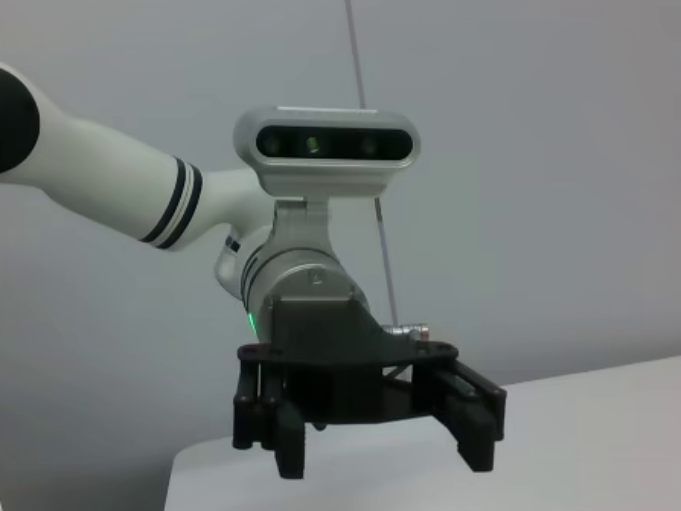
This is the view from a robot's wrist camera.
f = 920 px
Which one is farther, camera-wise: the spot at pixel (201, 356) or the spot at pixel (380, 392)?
spot at pixel (201, 356)

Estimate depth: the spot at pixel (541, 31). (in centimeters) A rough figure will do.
87

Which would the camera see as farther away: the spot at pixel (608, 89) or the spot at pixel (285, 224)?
spot at pixel (608, 89)

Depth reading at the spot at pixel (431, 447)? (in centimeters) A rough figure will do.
78

